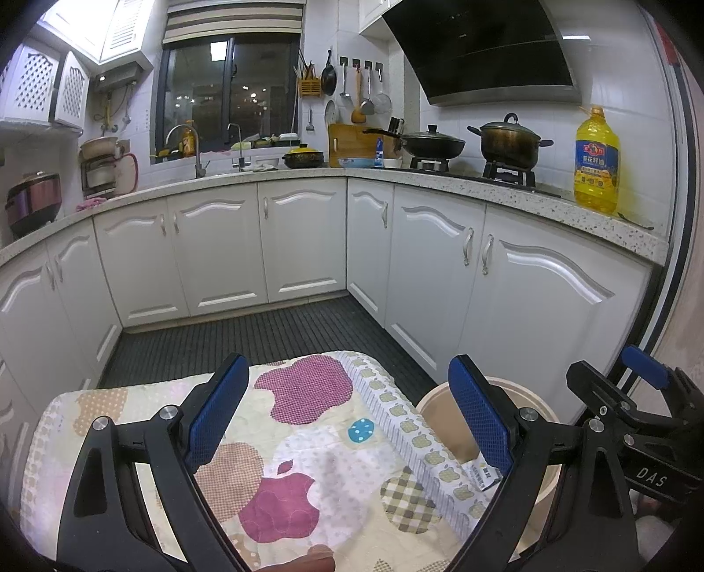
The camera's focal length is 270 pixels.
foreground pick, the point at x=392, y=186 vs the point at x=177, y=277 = The point at x=392, y=186.
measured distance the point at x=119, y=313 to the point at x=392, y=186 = 1.56 metres.
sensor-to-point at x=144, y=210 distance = 1.00 metres.
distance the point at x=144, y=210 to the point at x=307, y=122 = 1.22 metres.
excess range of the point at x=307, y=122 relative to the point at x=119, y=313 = 0.52 metres.
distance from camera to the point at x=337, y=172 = 1.30 metres.
